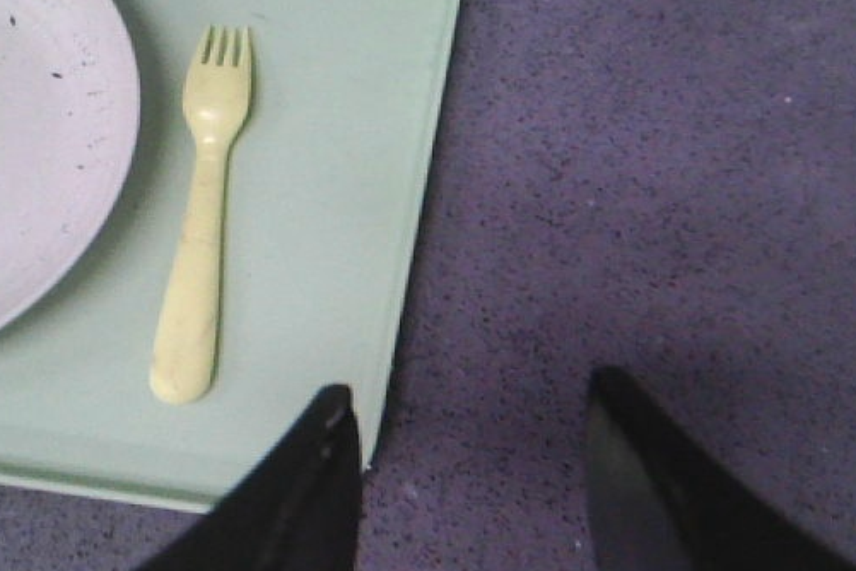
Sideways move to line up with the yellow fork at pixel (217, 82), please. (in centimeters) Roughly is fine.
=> left 11 cm
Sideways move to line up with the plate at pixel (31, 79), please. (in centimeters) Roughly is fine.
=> left 18 cm
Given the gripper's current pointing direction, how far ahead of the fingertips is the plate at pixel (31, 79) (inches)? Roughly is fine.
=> 9 in
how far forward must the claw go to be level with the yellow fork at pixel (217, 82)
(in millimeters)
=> 248 mm
